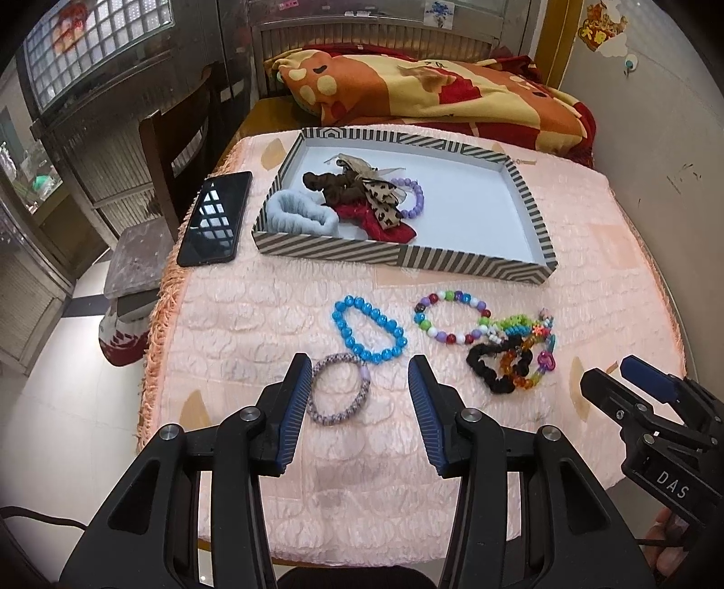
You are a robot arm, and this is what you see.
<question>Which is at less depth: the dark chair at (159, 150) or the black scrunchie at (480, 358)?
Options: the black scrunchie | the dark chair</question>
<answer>the black scrunchie</answer>
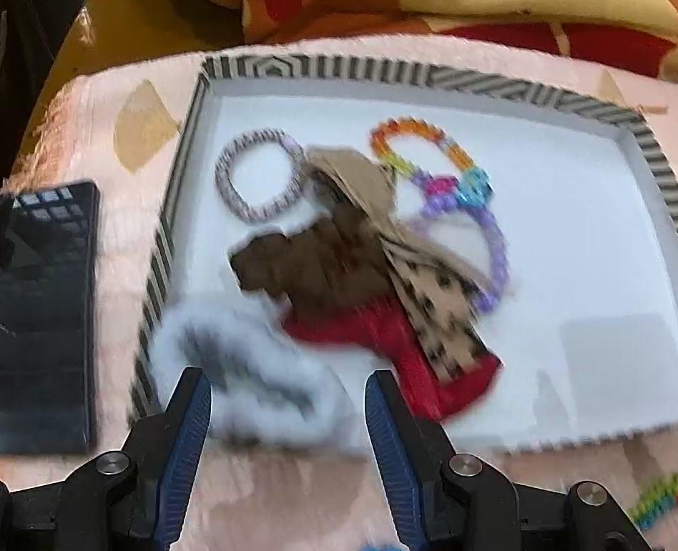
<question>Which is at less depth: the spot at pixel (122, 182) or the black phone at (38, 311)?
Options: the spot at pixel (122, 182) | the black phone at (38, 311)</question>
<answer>the black phone at (38, 311)</answer>
